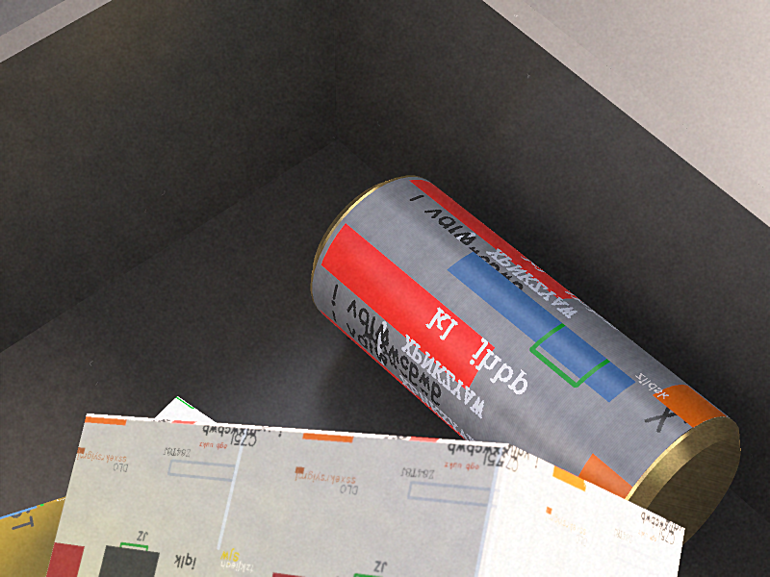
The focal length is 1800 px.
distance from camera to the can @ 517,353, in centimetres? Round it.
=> 50 centimetres
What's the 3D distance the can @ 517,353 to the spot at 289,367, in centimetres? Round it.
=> 10 centimetres
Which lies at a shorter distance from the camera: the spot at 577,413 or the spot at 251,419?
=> the spot at 577,413
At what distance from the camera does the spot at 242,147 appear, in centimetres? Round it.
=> 60 centimetres
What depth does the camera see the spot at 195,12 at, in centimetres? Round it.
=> 54 centimetres
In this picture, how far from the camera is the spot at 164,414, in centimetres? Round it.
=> 53 centimetres
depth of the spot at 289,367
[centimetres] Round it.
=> 58 centimetres
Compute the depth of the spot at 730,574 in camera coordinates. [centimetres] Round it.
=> 53 centimetres
